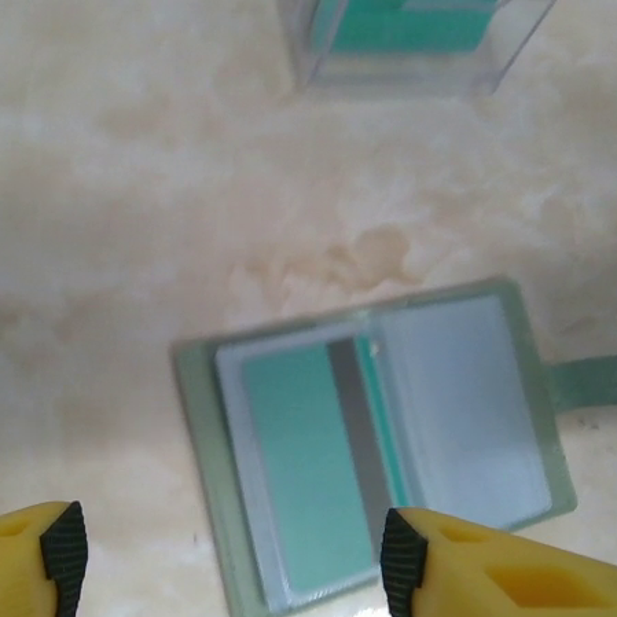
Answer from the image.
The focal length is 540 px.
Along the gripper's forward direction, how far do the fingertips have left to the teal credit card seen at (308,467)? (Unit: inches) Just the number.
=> 3.4
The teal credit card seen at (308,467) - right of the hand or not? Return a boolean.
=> true
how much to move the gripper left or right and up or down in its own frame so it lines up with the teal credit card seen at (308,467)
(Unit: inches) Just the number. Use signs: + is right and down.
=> 1.1, 2.3
